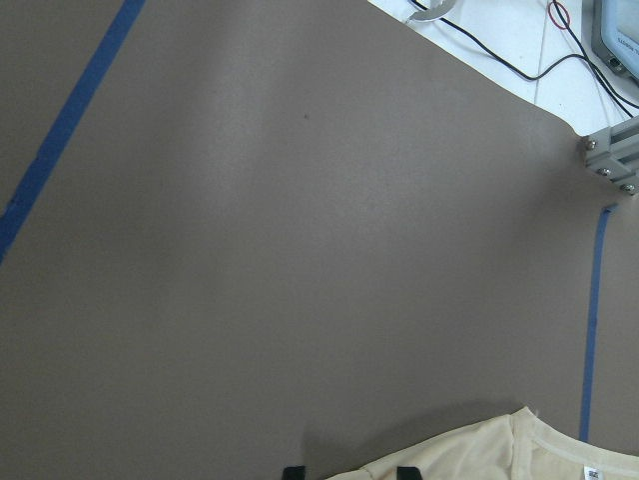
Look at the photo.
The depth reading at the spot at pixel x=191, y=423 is 23.7 cm.
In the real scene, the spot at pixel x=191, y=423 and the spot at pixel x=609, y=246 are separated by 37.2 cm, point to point.
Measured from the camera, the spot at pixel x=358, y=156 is 31.6 cm away.
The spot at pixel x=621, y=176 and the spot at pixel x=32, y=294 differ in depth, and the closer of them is the spot at pixel x=32, y=294.
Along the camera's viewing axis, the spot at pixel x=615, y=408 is 36.6 cm out.
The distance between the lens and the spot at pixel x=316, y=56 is 31.9 cm.
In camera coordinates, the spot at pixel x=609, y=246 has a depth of 40.6 cm.
